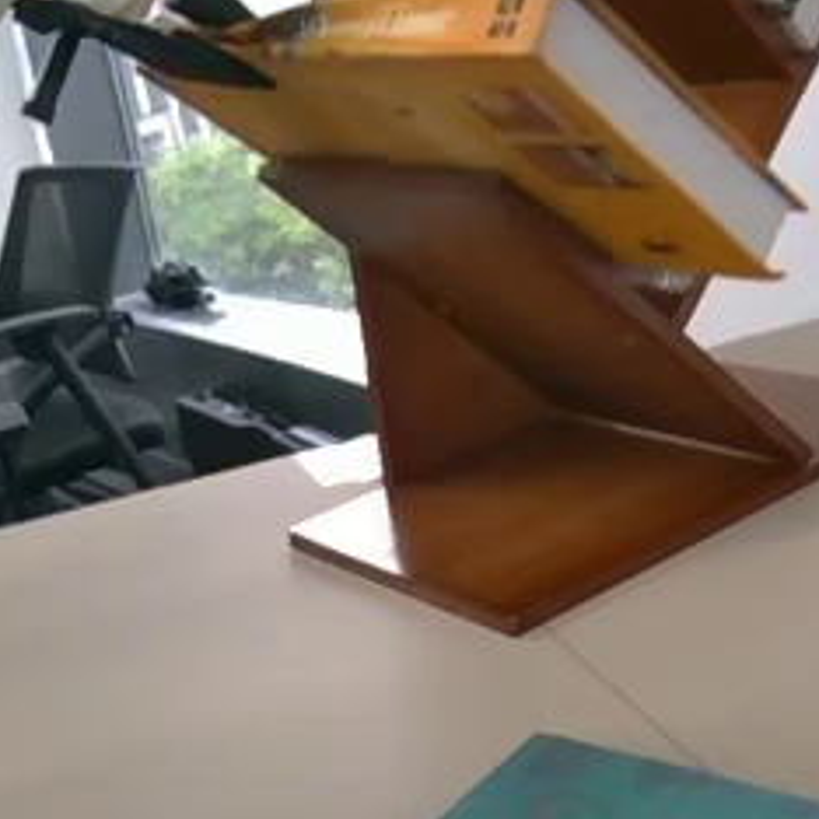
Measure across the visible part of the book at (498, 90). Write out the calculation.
Real size ≈ 19.3 cm
Edge pixels: (264, 19), (780, 176)
Size in the image = √((780 − 264)² + (176 − 19)²) = 539 px
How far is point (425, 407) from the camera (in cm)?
70.4
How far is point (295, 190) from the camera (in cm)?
61.7
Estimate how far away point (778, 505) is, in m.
0.60
